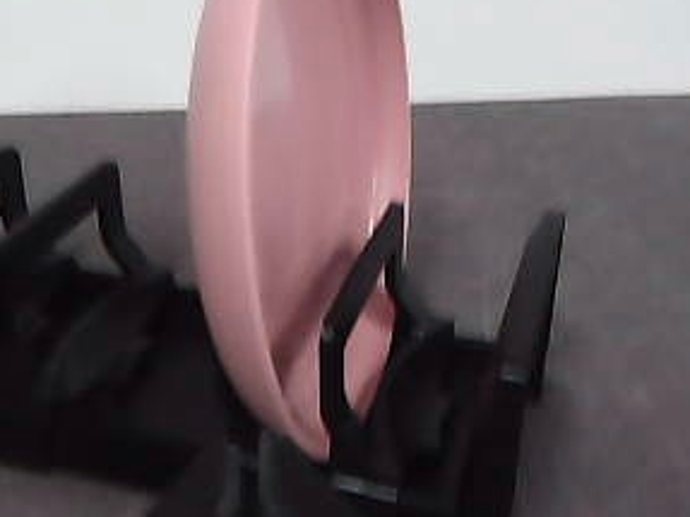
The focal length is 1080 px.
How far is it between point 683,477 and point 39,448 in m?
0.228

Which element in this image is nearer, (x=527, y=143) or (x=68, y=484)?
(x=68, y=484)

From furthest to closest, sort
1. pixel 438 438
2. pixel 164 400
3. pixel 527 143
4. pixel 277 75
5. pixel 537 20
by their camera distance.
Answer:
pixel 537 20 > pixel 527 143 > pixel 164 400 > pixel 438 438 > pixel 277 75

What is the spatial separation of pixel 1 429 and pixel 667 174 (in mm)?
435

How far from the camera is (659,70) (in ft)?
2.588

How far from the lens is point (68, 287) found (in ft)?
1.553

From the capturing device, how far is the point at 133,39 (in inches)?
28.33

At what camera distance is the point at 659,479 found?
402 millimetres

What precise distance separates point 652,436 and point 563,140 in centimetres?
31.8

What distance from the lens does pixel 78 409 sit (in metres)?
0.385

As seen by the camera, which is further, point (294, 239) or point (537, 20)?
point (537, 20)

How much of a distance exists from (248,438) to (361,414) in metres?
0.051

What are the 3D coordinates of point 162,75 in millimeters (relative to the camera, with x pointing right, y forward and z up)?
(-125, 733, 125)

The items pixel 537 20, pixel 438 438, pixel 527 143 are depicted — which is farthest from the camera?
pixel 537 20

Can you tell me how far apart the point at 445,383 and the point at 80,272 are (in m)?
0.171

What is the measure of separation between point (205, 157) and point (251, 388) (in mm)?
74

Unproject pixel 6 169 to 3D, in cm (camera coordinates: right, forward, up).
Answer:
(-14.5, 45.4, 3.8)

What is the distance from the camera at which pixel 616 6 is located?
76.2cm

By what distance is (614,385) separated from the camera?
1.490 ft

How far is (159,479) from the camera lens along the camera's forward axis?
37.2 cm

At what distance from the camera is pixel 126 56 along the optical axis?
0.724 metres

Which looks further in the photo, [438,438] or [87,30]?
[87,30]

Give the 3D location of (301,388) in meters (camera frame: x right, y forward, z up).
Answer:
(-0.014, 0.363, -0.043)
